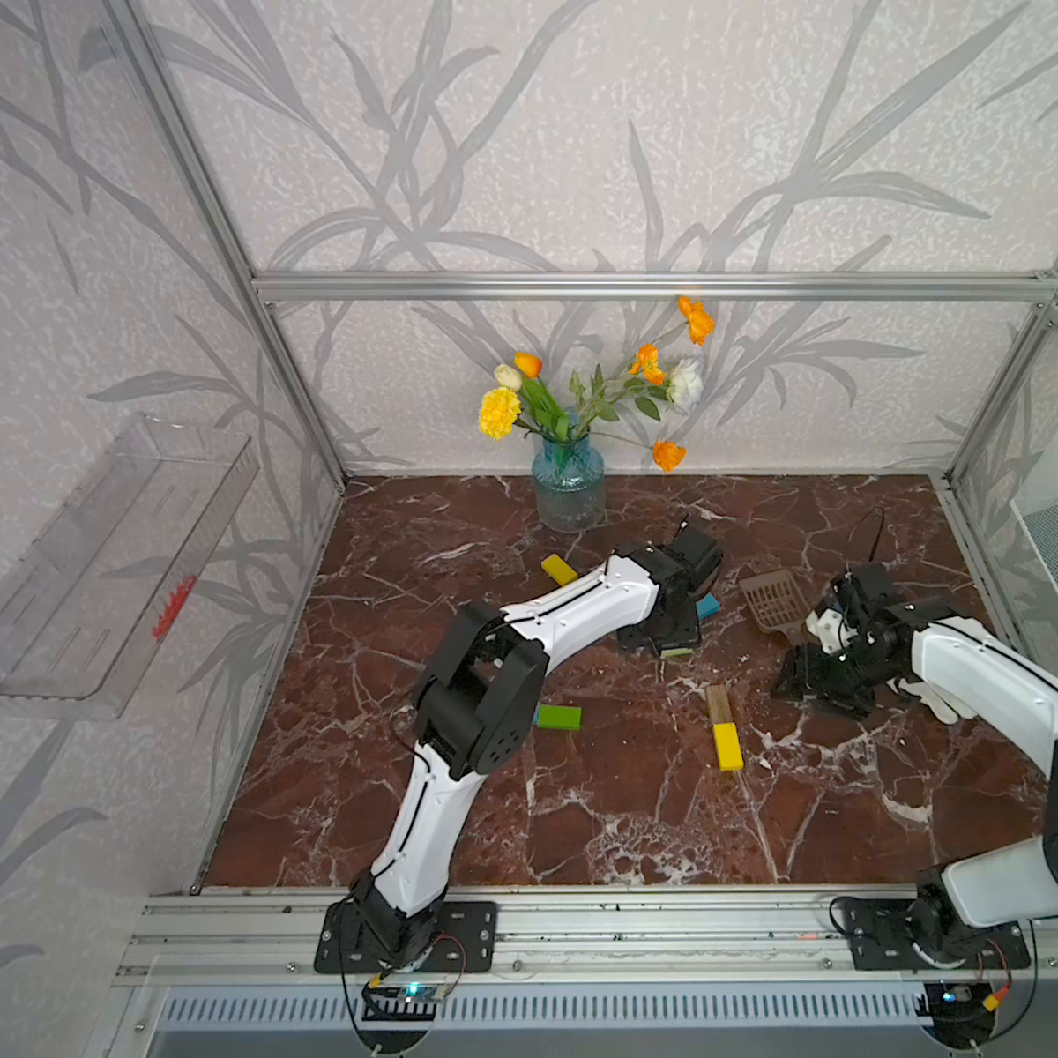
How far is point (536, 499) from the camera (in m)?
1.128
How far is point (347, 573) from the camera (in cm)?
109.4
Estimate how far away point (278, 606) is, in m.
1.079
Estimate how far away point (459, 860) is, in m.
0.810
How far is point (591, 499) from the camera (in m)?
1.150
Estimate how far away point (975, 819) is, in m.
0.858
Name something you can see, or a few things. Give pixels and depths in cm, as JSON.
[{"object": "brown slotted wooden tray", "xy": [778, 604], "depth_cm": 105.2}, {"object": "blue glass vase", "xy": [569, 478], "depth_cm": 105.9}, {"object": "artificial flower bouquet", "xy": [514, 403], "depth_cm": 92.4}]
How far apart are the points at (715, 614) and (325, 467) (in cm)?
77.0
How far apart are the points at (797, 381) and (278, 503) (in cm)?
90.5
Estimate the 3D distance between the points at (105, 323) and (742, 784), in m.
0.943
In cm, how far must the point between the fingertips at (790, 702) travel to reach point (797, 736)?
7.2
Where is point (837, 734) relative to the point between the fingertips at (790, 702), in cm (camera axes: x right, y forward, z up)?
7.5, 3.6, -5.5
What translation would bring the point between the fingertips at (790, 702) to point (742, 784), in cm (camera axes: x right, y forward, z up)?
-6.5, -0.5, -10.9
